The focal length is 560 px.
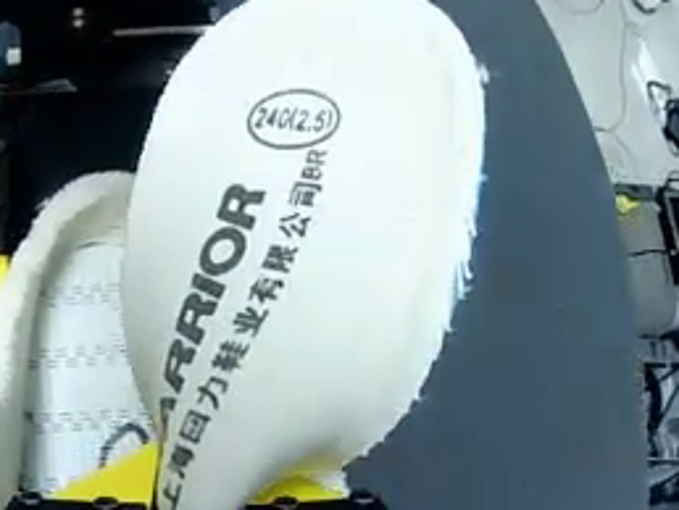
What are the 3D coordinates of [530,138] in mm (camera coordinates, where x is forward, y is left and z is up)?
(284, -105, 61)

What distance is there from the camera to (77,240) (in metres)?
0.176

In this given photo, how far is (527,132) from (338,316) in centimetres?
23.6

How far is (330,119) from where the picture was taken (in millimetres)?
92

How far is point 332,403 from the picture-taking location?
0.290 ft

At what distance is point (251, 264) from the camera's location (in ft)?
0.291

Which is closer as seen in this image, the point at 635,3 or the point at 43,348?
the point at 43,348

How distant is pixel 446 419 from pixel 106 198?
159mm

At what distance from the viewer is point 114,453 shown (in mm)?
173

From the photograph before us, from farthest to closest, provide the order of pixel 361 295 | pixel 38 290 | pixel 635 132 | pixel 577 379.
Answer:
pixel 635 132 → pixel 577 379 → pixel 38 290 → pixel 361 295

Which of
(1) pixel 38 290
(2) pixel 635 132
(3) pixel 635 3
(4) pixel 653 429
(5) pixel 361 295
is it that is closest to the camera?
(5) pixel 361 295

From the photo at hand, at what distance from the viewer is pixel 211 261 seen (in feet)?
0.296

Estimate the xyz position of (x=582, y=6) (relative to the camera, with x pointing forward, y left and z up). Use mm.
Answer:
(1628, -871, 808)

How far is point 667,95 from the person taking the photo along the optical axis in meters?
1.595

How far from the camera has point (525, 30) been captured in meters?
0.316

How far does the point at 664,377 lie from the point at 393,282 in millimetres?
1177

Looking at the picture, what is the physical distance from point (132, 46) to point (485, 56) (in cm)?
20.7

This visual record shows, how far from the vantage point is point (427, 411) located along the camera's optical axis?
8.75 inches

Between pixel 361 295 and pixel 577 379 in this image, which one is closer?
pixel 361 295

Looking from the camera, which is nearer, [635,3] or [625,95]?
[625,95]

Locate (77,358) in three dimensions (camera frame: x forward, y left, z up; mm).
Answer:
(178, 91, -38)

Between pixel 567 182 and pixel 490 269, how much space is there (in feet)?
0.249

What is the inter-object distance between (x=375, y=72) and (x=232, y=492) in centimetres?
7.5
